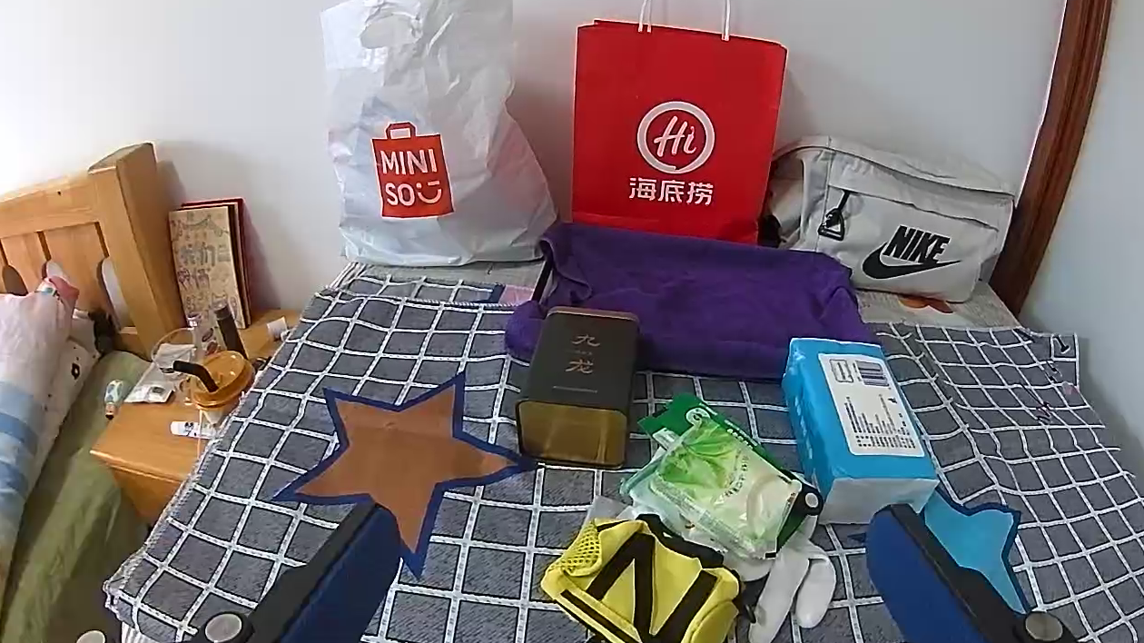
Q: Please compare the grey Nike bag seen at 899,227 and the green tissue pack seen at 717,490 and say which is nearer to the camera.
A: green tissue pack
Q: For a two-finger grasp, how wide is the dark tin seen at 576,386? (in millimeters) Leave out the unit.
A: 75
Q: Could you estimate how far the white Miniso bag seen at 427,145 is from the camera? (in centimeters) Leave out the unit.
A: 49.3
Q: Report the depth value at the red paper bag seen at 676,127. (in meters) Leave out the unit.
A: 0.575
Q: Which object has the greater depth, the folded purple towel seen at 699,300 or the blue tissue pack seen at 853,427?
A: folded purple towel
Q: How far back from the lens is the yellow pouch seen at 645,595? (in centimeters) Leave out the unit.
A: 29.7
